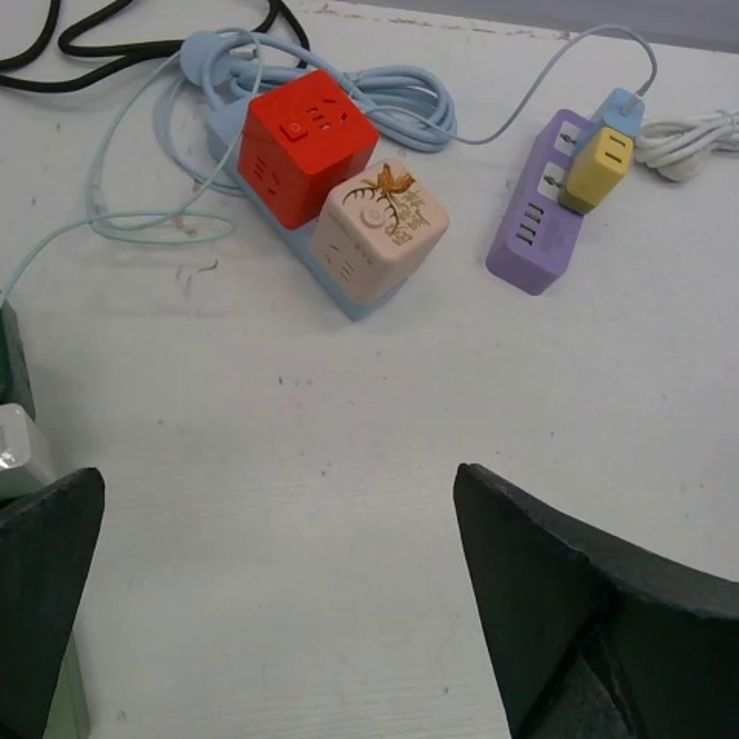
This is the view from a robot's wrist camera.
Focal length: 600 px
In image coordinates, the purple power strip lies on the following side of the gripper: right.
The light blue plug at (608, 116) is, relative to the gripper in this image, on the right.
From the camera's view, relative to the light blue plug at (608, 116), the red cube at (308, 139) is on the left.
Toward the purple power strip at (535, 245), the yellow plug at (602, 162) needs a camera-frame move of 3.8 centimeters left, 5.1 centimeters down and 2.2 centimeters forward.
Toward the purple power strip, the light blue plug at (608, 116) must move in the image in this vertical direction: down.
